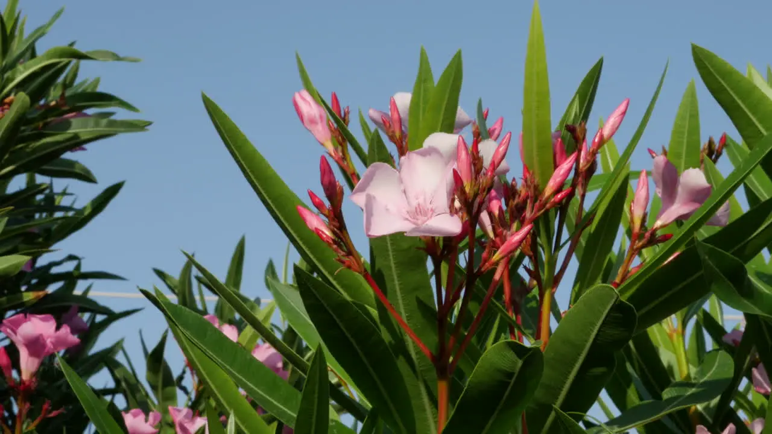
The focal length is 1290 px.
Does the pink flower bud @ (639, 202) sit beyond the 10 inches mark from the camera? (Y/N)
Y
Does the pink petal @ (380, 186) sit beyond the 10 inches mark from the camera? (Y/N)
Y
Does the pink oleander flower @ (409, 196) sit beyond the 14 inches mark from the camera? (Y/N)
Y
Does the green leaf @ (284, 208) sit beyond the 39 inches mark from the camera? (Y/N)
N
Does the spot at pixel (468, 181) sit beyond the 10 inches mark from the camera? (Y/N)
Y
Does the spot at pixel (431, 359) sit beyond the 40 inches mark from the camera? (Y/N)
N
